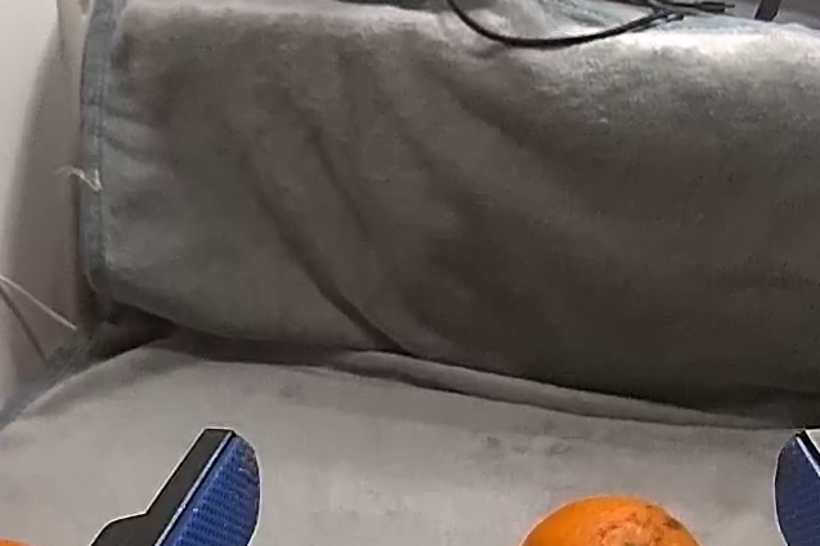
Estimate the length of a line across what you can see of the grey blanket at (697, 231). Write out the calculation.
Real size ≈ 20.3 cm
Endpoints: (674, 401), (727, 22)
Size in the image = sqrt((727 - 674)^2 + (401 - 22)^2) = 383 px
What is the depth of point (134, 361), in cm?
39.9
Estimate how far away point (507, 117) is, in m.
0.36
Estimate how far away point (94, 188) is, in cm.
35.8
